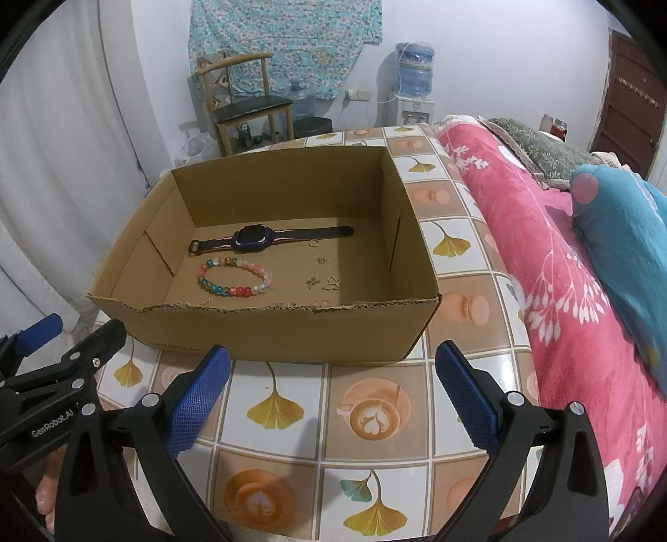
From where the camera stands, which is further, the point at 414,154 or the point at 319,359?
the point at 414,154

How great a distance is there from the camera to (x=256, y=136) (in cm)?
162.9

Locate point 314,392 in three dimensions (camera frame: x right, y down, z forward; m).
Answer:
(-0.015, 0.107, 0.219)

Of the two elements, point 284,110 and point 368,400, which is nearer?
point 368,400

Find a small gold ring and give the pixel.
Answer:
[313, 244]

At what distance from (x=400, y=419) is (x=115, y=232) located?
1559 mm

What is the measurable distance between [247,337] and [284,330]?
3.5 centimetres

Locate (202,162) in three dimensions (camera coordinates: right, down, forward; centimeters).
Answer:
(-17.1, -15.1, 28.7)

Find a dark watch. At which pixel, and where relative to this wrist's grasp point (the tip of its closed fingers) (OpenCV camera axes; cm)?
[252, 240], offset (-10.3, -8.3, 19.0)

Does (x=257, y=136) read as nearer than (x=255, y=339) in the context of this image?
No

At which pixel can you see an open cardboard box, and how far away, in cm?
[270, 334], 17.8 cm

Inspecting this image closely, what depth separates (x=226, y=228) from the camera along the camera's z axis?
1.188ft

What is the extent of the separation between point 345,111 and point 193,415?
196.5cm

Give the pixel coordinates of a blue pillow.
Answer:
(625,234)

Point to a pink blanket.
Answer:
(562, 292)

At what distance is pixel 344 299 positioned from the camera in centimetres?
27.8

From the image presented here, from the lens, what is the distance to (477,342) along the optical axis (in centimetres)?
22.5

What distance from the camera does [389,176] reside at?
0.860 ft

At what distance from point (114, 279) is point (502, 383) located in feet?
1.317

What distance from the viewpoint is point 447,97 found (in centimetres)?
135.4

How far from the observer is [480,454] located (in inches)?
6.32

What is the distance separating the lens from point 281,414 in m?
0.206
